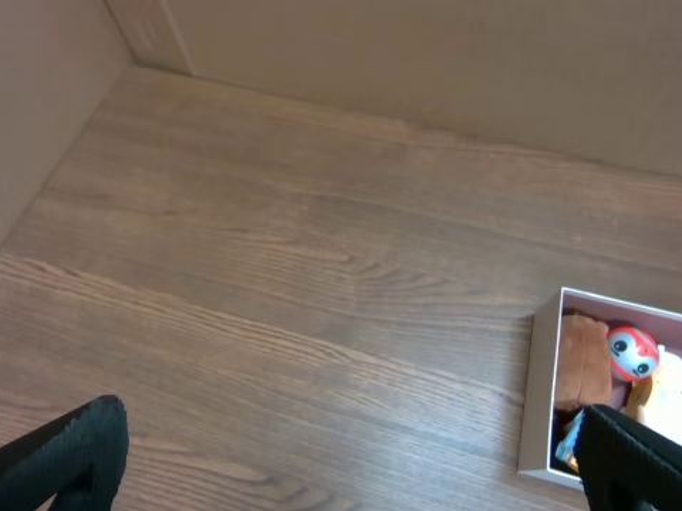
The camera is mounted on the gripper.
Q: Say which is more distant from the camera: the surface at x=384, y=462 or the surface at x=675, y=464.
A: The surface at x=384, y=462
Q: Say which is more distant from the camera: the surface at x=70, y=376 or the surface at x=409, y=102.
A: The surface at x=409, y=102
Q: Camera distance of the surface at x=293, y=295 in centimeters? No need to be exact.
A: 60cm
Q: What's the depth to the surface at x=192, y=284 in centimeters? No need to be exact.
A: 61cm
